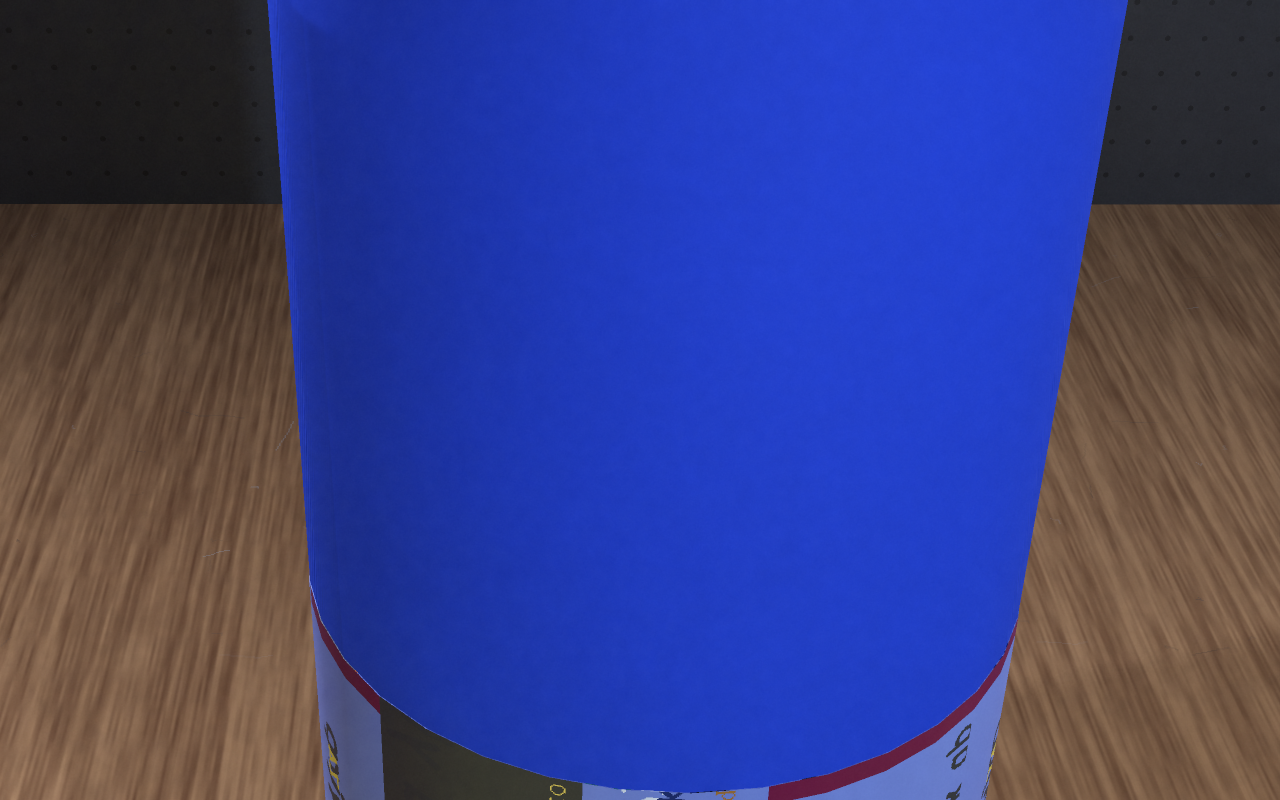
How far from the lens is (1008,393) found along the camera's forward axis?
19.6 cm

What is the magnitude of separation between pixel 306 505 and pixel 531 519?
4.6 cm

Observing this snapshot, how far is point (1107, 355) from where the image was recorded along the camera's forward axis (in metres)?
0.586

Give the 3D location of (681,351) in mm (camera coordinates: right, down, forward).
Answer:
(4, -4, 176)

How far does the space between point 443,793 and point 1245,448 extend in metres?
0.382

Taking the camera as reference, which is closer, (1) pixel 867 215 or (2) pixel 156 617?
(1) pixel 867 215

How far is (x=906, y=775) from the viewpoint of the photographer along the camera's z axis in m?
0.217

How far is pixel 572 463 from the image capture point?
0.185 metres

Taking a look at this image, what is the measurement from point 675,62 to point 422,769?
0.092m

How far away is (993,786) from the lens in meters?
0.429

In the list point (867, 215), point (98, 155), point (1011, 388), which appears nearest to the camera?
point (867, 215)

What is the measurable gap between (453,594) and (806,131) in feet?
0.211

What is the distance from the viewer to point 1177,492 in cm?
52.6

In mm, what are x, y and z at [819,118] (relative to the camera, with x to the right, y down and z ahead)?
(15, -24, 165)

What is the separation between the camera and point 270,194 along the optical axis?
648 millimetres

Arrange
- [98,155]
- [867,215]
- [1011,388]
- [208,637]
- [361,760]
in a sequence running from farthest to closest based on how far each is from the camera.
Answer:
[98,155] → [208,637] → [361,760] → [1011,388] → [867,215]

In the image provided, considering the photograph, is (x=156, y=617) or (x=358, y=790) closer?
(x=358, y=790)

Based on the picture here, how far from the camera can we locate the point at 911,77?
0.548 feet

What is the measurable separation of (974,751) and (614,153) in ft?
0.322

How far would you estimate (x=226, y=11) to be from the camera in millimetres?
612

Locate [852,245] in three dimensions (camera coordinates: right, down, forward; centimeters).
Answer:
(1.9, -1.4, 17.3)

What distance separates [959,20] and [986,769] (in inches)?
4.22
